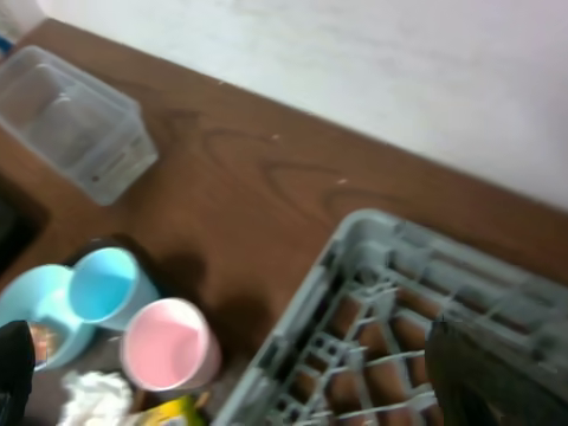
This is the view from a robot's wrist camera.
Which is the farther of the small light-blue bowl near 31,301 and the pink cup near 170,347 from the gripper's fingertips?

the small light-blue bowl

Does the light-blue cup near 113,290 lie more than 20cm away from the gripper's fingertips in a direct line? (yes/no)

yes

